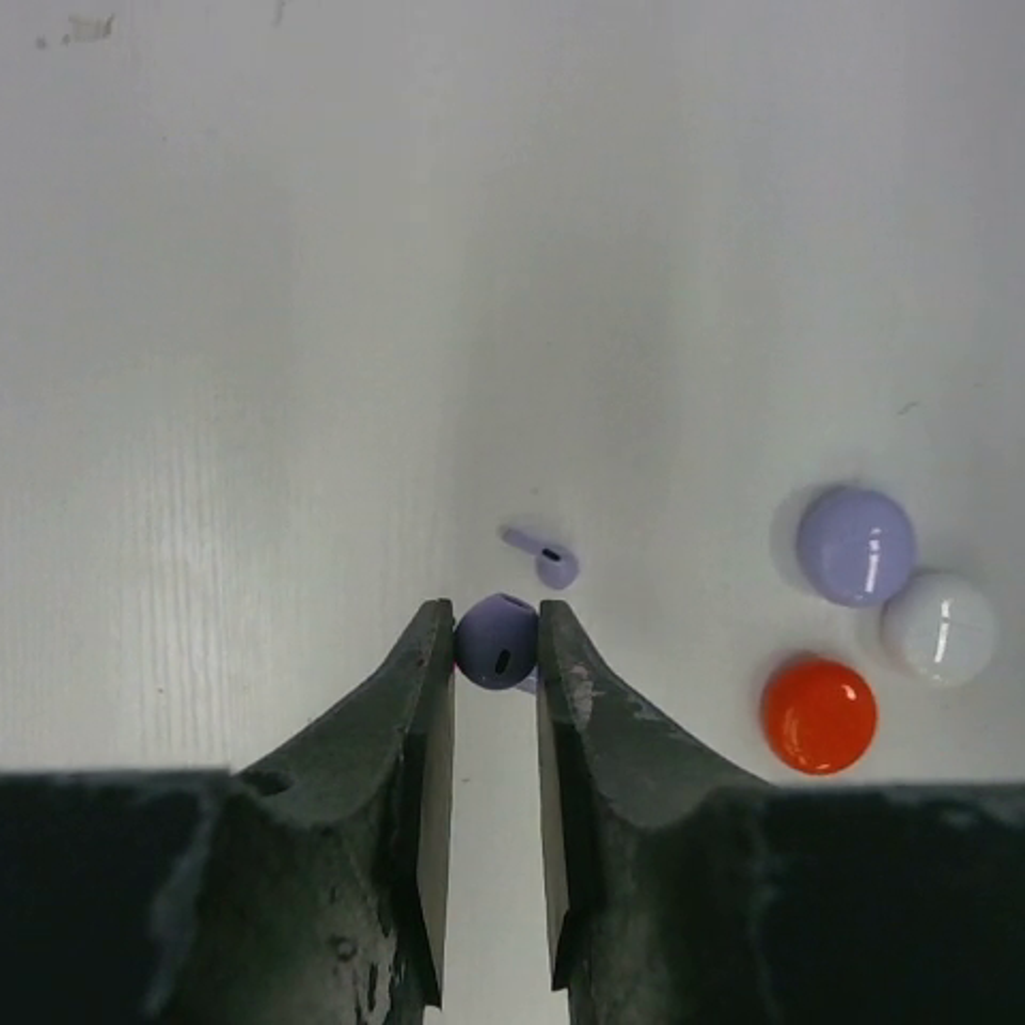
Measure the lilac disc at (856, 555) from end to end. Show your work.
Physical size ≈ 4.8 cm
Edge pixels: (856, 487), (856, 605)
Size in pixels = 605 - 487 = 118 px
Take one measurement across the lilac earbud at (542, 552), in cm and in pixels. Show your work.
Physical size ≈ 2.9 cm
Edge pixels: (522, 529), (571, 583)
Size in pixels = sqrt((571 - 522)^2 + (583 - 529)^2) = 73 px
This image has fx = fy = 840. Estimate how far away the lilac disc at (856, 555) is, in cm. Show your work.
Distance from the camera = focal length * physical size / size in pixels = 840 * 4.8 / 118 = 34.2 cm
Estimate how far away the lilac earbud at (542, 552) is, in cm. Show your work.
Distance from the camera = focal length * physical size / size in pixels = 840 * 2.9 / 73 = 33.4 cm
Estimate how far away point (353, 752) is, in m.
0.083
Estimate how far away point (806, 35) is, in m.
0.337
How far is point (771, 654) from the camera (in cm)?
35.8
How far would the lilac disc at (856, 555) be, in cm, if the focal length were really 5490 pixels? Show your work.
Distance from the camera = focal length * physical size / size in pixels = 5490 * 4.8 / 118 = 223.3 cm
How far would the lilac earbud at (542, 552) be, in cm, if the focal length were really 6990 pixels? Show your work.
Distance from the camera = focal length * physical size / size in pixels = 6990 * 2.9 / 73 = 277.7 cm
